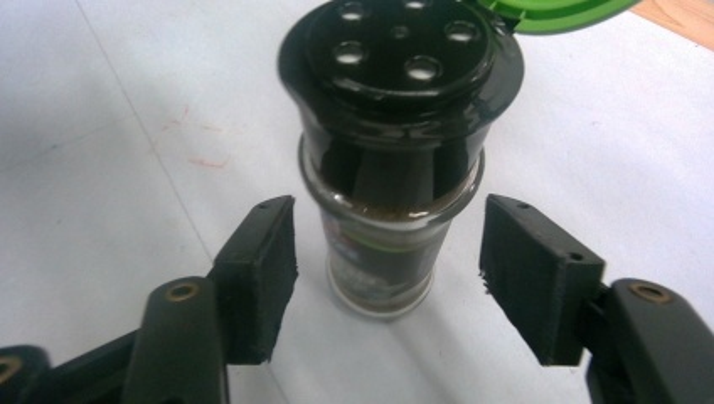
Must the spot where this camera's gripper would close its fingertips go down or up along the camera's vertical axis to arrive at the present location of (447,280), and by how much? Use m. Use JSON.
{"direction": "down", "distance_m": 0.025}

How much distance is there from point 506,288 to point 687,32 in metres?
0.299

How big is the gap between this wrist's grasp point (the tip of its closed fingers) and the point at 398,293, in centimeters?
2.4

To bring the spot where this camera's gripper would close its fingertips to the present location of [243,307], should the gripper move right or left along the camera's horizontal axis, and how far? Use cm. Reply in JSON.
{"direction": "left", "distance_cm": 3.0}

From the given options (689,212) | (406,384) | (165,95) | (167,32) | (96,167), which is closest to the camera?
(406,384)

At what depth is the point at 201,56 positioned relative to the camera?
0.738 ft

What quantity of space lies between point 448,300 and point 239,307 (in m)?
0.095

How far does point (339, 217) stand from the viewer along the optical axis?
0.079m

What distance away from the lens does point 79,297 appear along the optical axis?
146 mm

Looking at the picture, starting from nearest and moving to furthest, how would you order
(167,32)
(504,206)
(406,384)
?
(504,206)
(406,384)
(167,32)

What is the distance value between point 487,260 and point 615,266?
90 mm

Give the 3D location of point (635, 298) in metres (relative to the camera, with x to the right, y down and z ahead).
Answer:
(0.046, 0.016, 0.060)

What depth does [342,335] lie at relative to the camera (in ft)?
0.446

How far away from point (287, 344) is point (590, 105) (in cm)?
19.3

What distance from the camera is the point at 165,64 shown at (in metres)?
0.222

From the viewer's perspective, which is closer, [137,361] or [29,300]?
[137,361]

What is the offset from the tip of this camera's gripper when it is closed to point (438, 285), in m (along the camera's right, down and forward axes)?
(0.024, 0.027, 0.033)

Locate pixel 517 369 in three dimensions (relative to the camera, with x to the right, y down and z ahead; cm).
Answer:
(5.7, 5.9, 12.8)

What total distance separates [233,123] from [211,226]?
6.2cm

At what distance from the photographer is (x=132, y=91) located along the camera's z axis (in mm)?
210

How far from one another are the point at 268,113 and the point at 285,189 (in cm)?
5.1

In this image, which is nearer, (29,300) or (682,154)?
(29,300)

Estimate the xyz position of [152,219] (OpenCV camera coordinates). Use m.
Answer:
(-0.092, 0.008, 0.164)

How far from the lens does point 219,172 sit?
0.582 feet

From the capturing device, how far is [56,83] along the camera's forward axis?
8.46 inches

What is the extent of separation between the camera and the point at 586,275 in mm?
66

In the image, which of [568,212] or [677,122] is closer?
[568,212]
